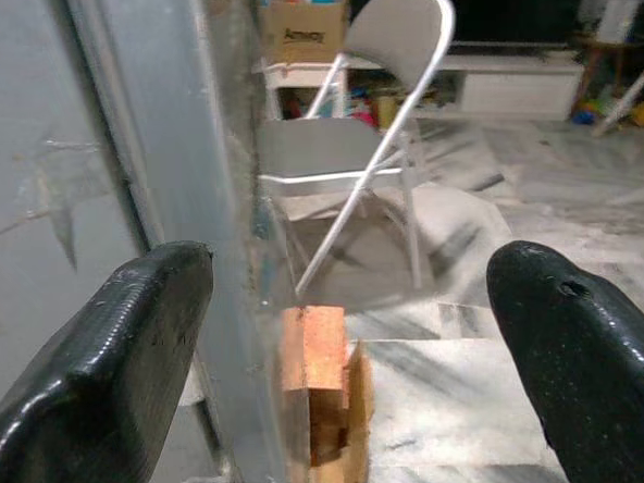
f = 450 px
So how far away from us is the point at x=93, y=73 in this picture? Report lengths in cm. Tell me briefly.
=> In camera coordinates, the point at x=93, y=73 has a depth of 14.8 cm.
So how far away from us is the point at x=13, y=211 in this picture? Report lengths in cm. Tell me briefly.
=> In camera coordinates, the point at x=13, y=211 has a depth of 17.4 cm.
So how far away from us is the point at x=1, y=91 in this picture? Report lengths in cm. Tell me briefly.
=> In camera coordinates, the point at x=1, y=91 has a depth of 14.7 cm.
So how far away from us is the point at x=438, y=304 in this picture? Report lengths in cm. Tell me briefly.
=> In camera coordinates, the point at x=438, y=304 has a depth of 120.7 cm.
